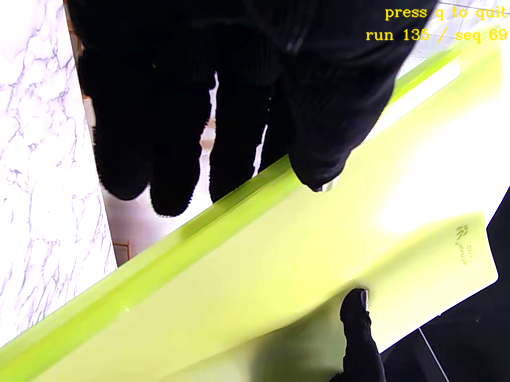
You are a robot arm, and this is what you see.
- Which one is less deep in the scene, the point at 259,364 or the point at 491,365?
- The point at 259,364, by the look of it.
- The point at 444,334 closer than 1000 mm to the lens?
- No
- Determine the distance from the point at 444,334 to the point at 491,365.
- Close to 440 mm.
